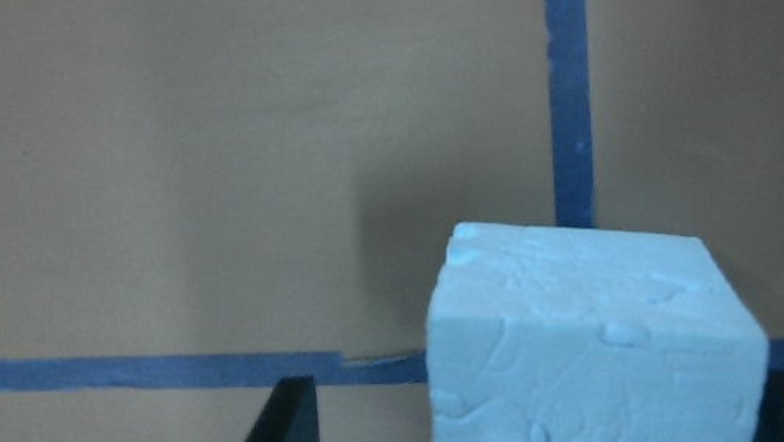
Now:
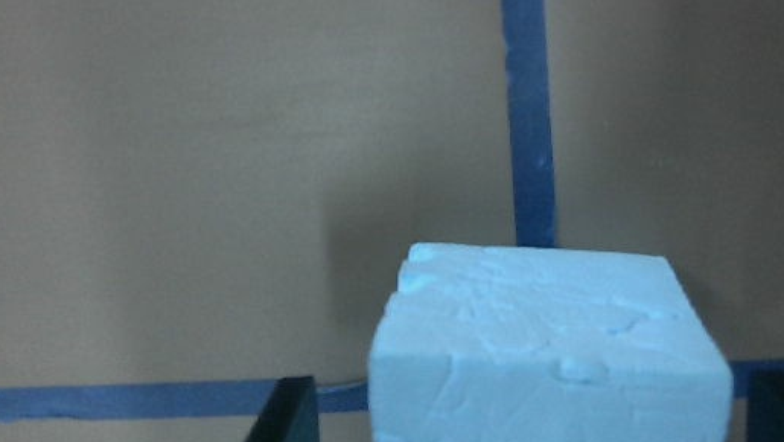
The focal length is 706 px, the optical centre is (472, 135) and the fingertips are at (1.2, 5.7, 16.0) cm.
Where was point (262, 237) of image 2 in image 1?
[313, 216]
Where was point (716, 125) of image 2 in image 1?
[747, 114]
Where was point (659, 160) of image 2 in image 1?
[694, 146]
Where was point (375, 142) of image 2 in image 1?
[422, 126]
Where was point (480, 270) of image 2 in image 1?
[523, 247]
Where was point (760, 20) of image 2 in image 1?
out of view
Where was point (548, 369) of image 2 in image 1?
[594, 333]
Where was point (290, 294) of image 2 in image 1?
[339, 271]
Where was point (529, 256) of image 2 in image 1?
[569, 235]
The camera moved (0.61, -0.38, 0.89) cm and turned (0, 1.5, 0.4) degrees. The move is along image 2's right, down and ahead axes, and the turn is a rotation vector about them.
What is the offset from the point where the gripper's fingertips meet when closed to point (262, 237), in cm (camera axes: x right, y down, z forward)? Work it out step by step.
Same point in image 1: (313, 216)
Lens distortion: small
Corrected for the turn = (313, 216) rotated by (0, -1.5, -0.4) degrees = (294, 218)
Disparity in x = 294 - 262 = 32 px
Pixels from centre = 294 - 472 = -178 px
Depth = (focal length * move right - pixels from centre * move ahead) / disparity = (706 * 0.61 - (-178) * 0.89) / 32 = (430.66 - (-158.42)) / 32 = 589.08 / 32 = 18.4 cm
Right of the camera = (x - centre x) * depth / focal length = (262 - 472) * 18.4 / 706 = -5.5 cm
Down from the camera = (y - centre y) * depth / focal length = (237 - 135) * 18.4 / 706 = 2.7 cm
From the fingertips = (right, down, depth) - fingertips = (-5.5, 2.7, 18.4) - (1.2, 5.7, 16.0) = (-6.7, -3.0, 2.4) cm
Between the fingers? no
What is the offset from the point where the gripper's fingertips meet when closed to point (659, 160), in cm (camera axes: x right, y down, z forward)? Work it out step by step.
Same point in image 1: (694, 146)
Lens distortion: small
Corrected for the turn = (694, 146) rotated by (0, -1.5, -0.4) degrees = (674, 144)
Disparity in y = 144 - 160 = -16 px
Pixels from centre = 144 - 135 = 9 px
Depth = (focal length * move down - pixels from centre * move ahead) / disparity = (706 * (-0.38) - 9 * 0.89) / (-16) = (-268.28 - 8.01) / (-16) = -276.29 / (-16) = 17.3 cm
Right of the camera = (x - centre x) * depth / focal length = (659 - 472) * 17.3 / 706 = 4.6 cm
Down from the camera = (y - centre y) * depth / focal length = (160 - 135) * 17.3 / 706 = 0.6 cm
From the fingertips = (right, down, depth) - fingertips = (4.6, 0.6, 17.3) - (1.2, 5.7, 16.0) = (3.4, -5.1, 1.3) cm
Between the fingers? no
